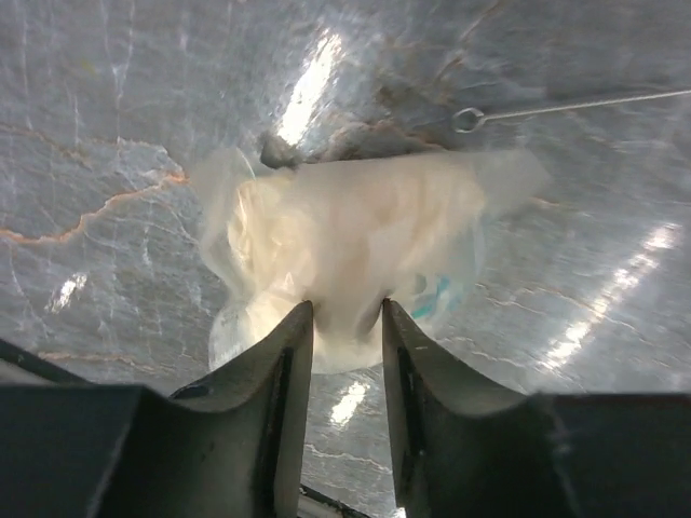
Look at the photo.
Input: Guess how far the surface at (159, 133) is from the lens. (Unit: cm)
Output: Approximately 15.2 cm
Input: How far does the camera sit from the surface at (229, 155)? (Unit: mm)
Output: Approximately 153 mm
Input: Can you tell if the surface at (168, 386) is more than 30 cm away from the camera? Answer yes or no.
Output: No
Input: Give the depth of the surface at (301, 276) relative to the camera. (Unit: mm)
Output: Approximately 146 mm
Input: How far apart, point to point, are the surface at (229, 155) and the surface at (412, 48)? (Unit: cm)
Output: Approximately 7.3 cm
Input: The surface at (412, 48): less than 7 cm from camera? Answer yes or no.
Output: No
